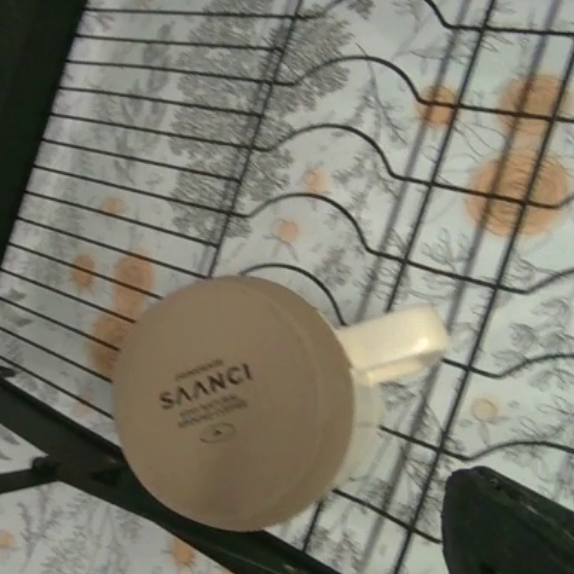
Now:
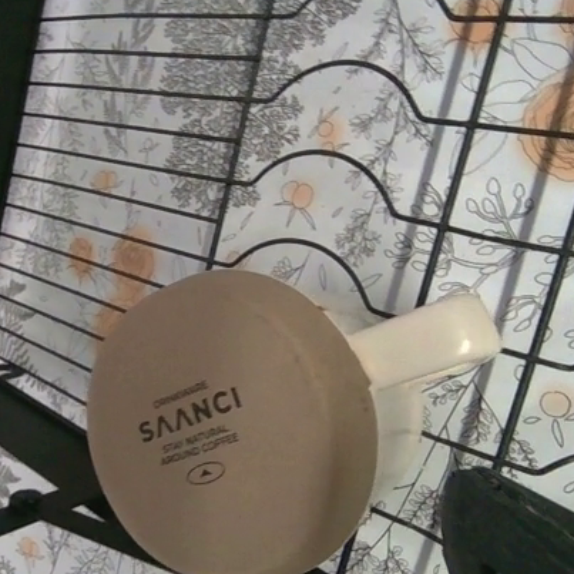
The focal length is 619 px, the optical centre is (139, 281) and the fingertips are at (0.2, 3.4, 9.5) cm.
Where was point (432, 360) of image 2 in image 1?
[397, 352]
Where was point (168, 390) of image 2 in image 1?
[188, 366]
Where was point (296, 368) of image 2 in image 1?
[298, 348]
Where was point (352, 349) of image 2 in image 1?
[338, 340]
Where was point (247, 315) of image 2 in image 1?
[260, 306]
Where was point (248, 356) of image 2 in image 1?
[259, 338]
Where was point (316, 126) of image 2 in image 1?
[303, 175]
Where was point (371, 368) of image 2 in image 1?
[352, 354]
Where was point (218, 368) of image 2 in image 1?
[233, 347]
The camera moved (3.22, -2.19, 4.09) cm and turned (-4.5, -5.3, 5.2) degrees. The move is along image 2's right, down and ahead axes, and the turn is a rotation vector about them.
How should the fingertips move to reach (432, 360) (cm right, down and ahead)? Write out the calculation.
Same point in image 1: (397, 352)
Lens distortion: small
With the camera's turn undone = (397, 352) rotated by (4.5, 5.3, -5.2) degrees = (469, 278)
Disparity in y = 278 - 360 = -82 px
Pixels from centre = 278 - 281 = -3 px
Depth = (focal length × move down - pixels from centre × move ahead) / disparity = (619 × (-2.19) - (-3) × 4.09) / (-82) = (-1355.61 - (-12.27)) / (-82) = -1343.34 / (-82) = 16.4 cm
Right of the camera = (x - centre x) × depth / focal length = (432 - 139) × 16.4 / 619 = 7.8 cm
Down from the camera = (y - centre y) × depth / focal length = (360 - 281) × 16.4 / 619 = 2.1 cm
From the fingertips = (right, down, depth) - fingertips = (7.8, 2.1, 16.4) - (0.2, 3.4, 9.5) = (7.6, -1.3, 6.9) cm
If I closed now, would that point be between the fingertips? no
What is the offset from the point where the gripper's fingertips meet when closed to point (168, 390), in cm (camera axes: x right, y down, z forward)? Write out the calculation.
Same point in image 1: (188, 366)
Lens distortion: small
With the camera's turn undone = (188, 366) rotated by (4.5, 5.3, -5.2) degrees = (251, 310)
Disparity in x = 251 - 168 = 83 px
Pixels from centre = 251 - 139 = 112 px
Depth = (focal length × move right - pixels from centre × move ahead) / disparity = (619 × 3.22 - 112 × 4.09) / 83 = (1993.18 - 458.08) / 83 = 1535.1 / 83 = 18.5 cm
Right of the camera = (x - centre x) × depth / focal length = (168 - 139) × 18.5 / 619 = 0.9 cm
Down from the camera = (y - centre y) × depth / focal length = (390 - 281) × 18.5 / 619 = 3.3 cm
From the fingertips = (right, down, depth) - fingertips = (0.9, 3.3, 18.5) - (0.2, 3.4, 9.5) = (0.7, -0.1, 9.0) cm
If I closed now, would that point be between the fingertips? no
